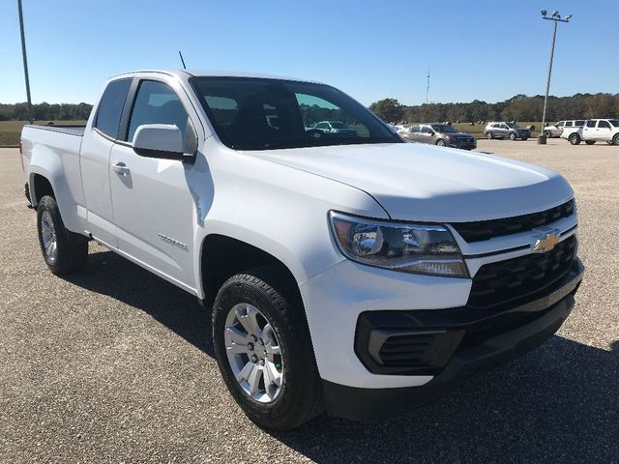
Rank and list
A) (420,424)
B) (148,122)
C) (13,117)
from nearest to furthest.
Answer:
(420,424), (148,122), (13,117)

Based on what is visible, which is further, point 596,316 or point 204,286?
point 596,316

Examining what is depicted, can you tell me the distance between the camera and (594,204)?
30.5 ft

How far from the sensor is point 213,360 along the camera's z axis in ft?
11.3

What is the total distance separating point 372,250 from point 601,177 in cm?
1407

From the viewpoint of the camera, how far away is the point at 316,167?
8.25ft

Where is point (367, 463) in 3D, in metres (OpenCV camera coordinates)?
(0.27, 1.09, 2.41)

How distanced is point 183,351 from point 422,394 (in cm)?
196

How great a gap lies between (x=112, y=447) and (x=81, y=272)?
124 inches

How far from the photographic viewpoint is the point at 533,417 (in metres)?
2.78

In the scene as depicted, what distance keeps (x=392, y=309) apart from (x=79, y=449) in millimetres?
1701

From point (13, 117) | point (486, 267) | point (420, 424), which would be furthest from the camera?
point (13, 117)

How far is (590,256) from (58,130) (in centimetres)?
577

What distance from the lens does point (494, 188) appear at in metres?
2.36

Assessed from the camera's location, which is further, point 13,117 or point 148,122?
point 13,117

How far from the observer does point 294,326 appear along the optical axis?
230 centimetres

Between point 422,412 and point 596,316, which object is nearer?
point 422,412

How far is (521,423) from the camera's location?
2.72 m

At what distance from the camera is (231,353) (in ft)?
9.14

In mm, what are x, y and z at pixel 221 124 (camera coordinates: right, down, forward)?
(-525, -647, 3090)

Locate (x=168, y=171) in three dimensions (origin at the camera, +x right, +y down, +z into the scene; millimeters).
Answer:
(-860, -370, 3150)

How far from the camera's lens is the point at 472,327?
2164mm

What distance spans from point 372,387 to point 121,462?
4.16 ft
